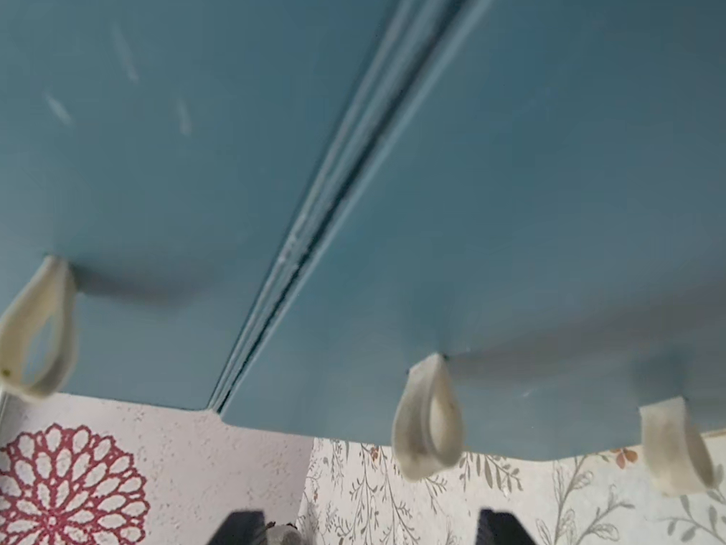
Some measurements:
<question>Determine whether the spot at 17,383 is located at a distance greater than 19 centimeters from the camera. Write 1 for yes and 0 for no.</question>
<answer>0</answer>
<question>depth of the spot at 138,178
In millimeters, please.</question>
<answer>61 millimeters from the camera.</answer>
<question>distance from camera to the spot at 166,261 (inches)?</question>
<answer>The depth is 3 inches.</answer>
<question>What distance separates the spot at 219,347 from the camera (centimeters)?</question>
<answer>I'd estimate 11 centimeters.</answer>
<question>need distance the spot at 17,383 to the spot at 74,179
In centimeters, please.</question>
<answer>I'd say 4 centimeters.</answer>
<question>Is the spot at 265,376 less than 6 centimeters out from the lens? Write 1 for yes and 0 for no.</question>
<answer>0</answer>
